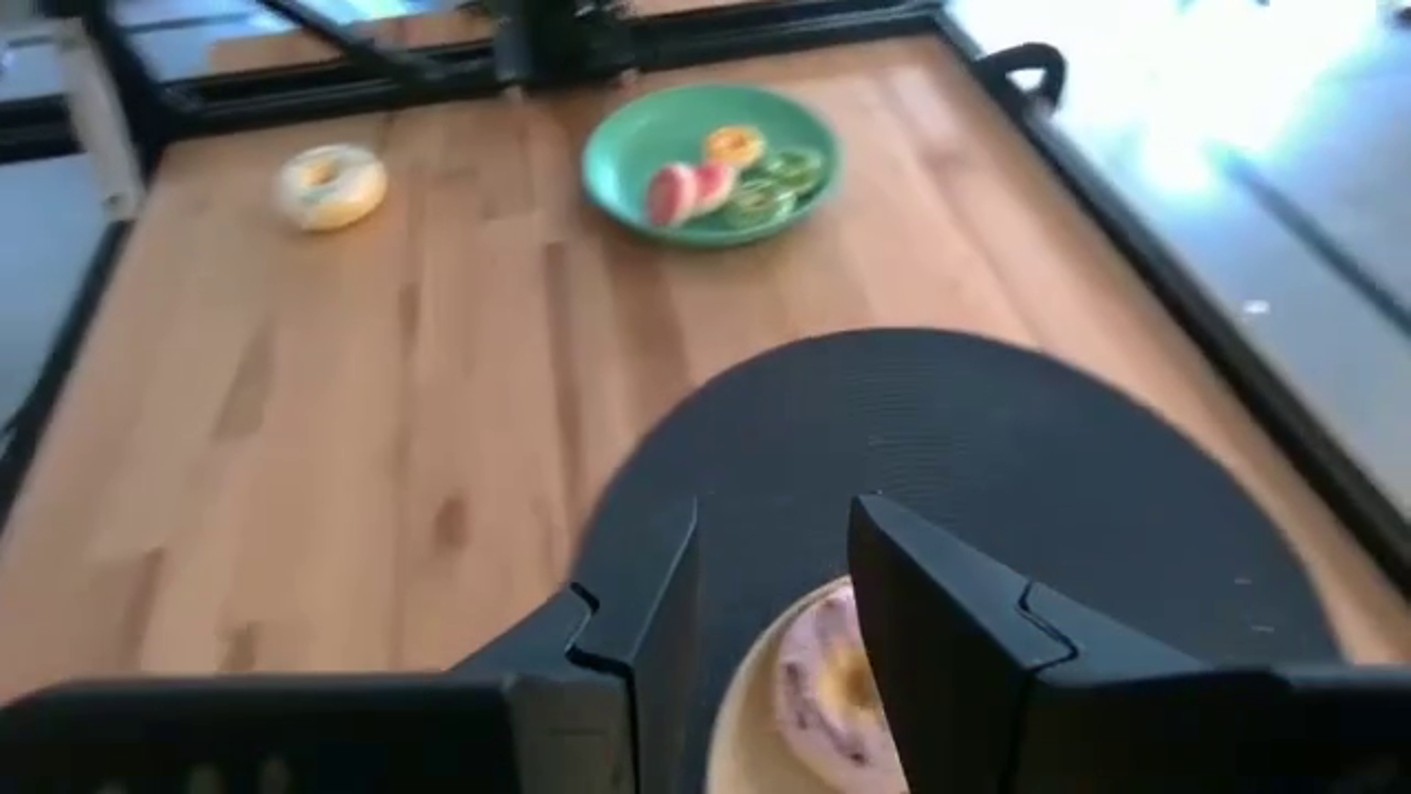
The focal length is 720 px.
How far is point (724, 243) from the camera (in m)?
0.53
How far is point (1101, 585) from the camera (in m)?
0.37
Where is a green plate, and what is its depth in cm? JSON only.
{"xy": [653, 133], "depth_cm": 60.3}
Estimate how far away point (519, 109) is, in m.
0.66
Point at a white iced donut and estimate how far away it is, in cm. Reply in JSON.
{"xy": [331, 186], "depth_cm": 54.9}
